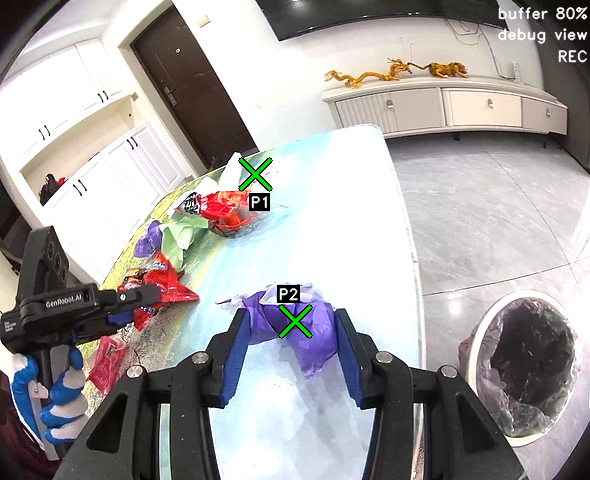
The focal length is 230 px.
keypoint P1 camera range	359 millimetres.
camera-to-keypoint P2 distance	111 millimetres.
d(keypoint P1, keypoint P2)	307 millimetres.
